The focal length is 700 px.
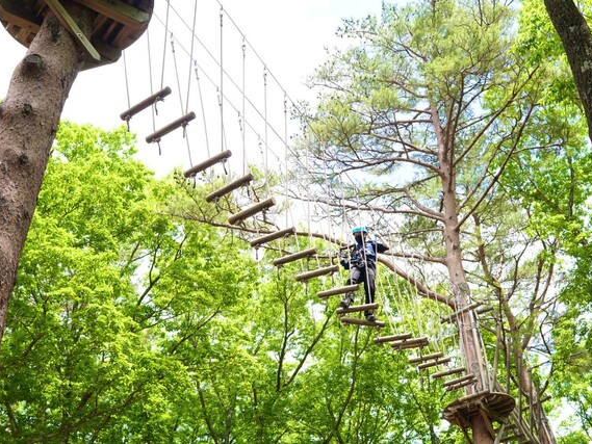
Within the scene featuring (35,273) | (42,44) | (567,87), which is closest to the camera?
(42,44)

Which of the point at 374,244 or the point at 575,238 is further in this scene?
the point at 575,238

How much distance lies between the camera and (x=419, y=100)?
12300mm

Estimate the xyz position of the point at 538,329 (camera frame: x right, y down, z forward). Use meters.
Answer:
(4.36, 1.93, 12.54)

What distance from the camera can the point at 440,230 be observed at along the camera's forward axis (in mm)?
12486

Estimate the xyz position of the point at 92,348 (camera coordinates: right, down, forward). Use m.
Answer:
(-2.78, 1.73, 9.55)

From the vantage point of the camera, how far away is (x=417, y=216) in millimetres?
12714

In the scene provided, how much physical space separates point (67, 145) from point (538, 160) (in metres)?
8.30

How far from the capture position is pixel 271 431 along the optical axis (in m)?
13.0

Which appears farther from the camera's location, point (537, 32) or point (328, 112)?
point (328, 112)

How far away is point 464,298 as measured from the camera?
10159 mm

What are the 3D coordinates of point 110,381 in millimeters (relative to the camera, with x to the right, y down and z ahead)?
(-2548, 2190, 9615)

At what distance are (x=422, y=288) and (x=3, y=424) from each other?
23.0ft

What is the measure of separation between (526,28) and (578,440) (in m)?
13.2

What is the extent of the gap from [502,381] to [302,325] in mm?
4414

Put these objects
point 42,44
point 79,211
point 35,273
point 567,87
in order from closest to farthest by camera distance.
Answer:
point 42,44 → point 567,87 → point 35,273 → point 79,211

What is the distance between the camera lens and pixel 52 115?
310cm

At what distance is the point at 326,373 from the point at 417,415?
249cm

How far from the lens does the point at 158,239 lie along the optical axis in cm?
1215

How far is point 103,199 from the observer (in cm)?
1146

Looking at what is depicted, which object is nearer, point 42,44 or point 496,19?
point 42,44

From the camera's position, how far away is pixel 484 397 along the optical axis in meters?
8.55

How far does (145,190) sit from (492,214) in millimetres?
6496
